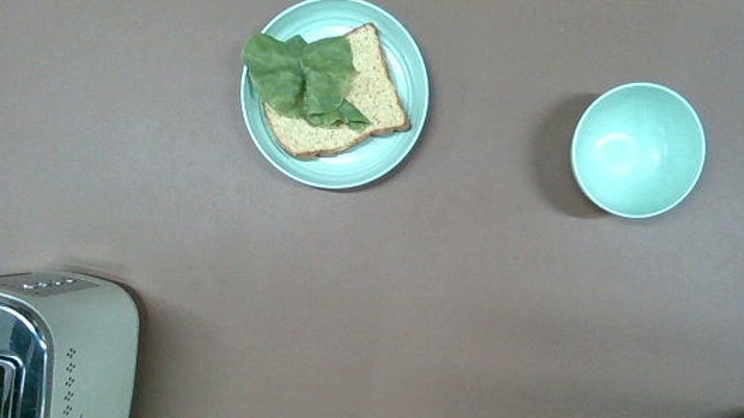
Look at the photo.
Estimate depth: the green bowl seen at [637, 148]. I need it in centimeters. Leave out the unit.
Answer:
59.4
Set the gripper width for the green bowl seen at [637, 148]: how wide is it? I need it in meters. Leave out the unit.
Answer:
0.132
